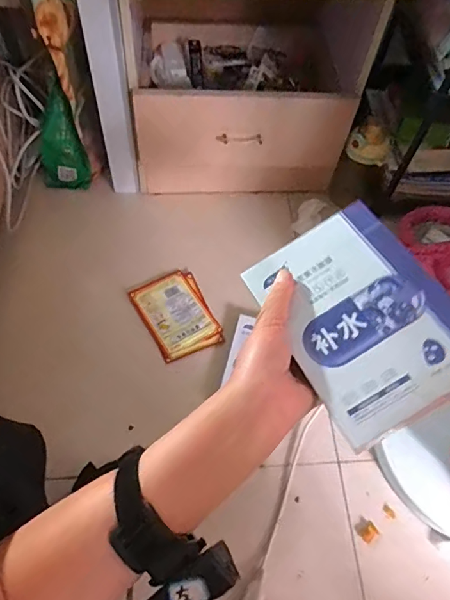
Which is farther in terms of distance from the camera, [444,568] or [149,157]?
[149,157]

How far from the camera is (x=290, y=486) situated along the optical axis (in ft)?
2.355

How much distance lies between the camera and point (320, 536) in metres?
0.686

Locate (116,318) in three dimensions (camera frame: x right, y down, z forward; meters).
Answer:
(-0.272, 0.046, 1.166)

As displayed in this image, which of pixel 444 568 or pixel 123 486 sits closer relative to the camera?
pixel 123 486

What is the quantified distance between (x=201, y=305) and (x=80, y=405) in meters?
0.499

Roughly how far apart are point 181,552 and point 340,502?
0.456 metres

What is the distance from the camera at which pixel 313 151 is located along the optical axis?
899mm

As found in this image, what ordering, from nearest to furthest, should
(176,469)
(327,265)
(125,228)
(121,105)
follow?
(176,469) < (327,265) < (121,105) < (125,228)

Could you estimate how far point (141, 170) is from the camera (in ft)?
3.074

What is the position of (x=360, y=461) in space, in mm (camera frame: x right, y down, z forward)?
(211, 253, 740)

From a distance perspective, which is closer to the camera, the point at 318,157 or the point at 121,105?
the point at 121,105

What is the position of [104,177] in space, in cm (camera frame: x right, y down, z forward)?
(-25.8, -26.3, 100.1)

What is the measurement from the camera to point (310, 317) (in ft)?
1.266

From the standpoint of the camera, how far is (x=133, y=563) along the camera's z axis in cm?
31.8

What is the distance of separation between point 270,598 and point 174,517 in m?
0.418

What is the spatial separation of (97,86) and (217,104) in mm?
200

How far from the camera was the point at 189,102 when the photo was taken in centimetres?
79.1

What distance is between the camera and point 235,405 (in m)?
0.335

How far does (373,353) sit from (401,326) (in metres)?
0.029

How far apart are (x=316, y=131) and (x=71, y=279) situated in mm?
645

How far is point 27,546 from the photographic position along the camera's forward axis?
12.39 inches

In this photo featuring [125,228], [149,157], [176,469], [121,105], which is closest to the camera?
[176,469]
